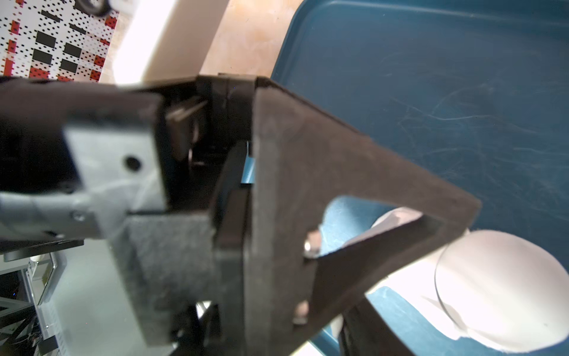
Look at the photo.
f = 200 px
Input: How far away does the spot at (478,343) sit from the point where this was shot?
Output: 130 millimetres
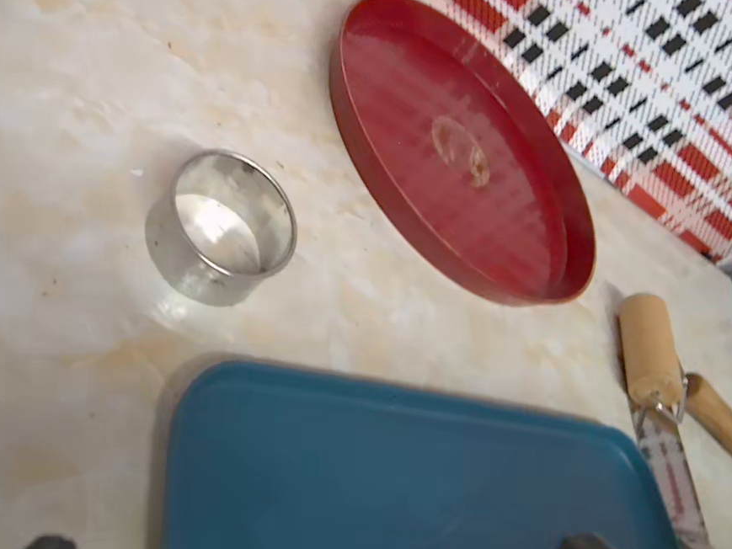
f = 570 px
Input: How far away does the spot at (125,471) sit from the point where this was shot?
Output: 222 millimetres
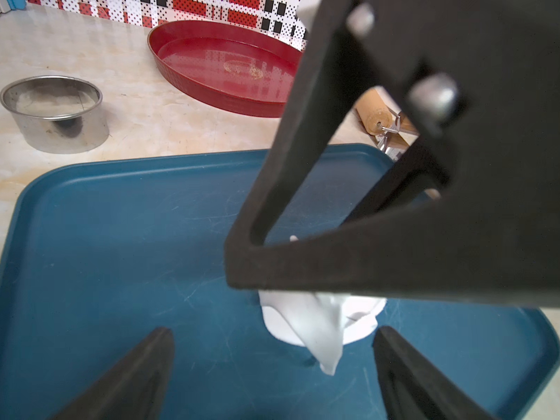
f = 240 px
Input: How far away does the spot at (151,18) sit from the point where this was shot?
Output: 485 millimetres
